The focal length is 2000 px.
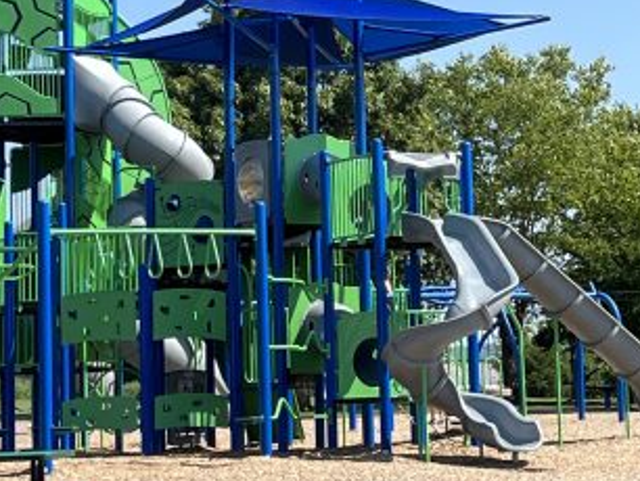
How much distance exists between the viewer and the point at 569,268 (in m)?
57.1

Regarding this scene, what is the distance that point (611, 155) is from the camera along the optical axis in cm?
5712

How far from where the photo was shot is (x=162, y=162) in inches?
1257

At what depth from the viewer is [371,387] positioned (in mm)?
25351

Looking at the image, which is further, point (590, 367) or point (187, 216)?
point (590, 367)

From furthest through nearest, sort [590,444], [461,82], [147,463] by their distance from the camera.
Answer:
[461,82] > [590,444] > [147,463]

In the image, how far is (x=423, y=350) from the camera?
22756mm

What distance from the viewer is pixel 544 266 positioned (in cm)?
2506

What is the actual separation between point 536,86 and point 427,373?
34576 mm

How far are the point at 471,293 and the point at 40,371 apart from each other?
4950 millimetres

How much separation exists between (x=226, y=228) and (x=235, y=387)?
207 cm

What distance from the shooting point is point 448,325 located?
22.4 metres

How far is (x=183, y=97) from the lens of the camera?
5008cm

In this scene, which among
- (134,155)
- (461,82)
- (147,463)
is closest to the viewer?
(147,463)

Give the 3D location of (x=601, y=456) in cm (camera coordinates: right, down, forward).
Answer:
(327, 253, 2325)

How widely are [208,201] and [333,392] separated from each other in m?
3.40

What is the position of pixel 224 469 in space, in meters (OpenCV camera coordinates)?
(-0.97, 2.34, 20.73)

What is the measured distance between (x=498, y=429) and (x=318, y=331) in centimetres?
567

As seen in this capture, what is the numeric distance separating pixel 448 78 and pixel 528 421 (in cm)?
3496

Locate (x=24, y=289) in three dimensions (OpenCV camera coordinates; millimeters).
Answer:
(-4260, 702, 29400)

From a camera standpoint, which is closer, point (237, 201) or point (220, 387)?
point (237, 201)

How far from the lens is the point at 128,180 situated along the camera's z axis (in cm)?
3638
